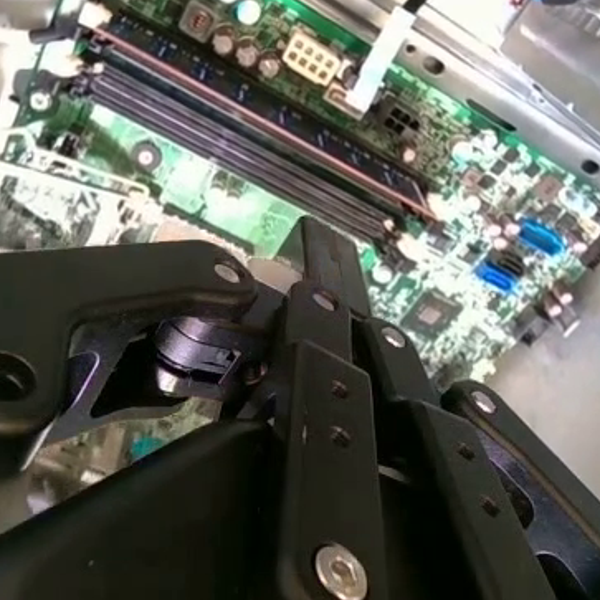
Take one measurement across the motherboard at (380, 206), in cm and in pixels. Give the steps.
True size ≈ 24.5 cm
Endpoints: (39, 66), (575, 287)
Size in pixels = sqrt((575 - 39)^2 + (287 - 66)^2) = 580 px
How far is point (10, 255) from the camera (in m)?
0.088
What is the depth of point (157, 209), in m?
0.272
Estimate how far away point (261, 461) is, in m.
0.082
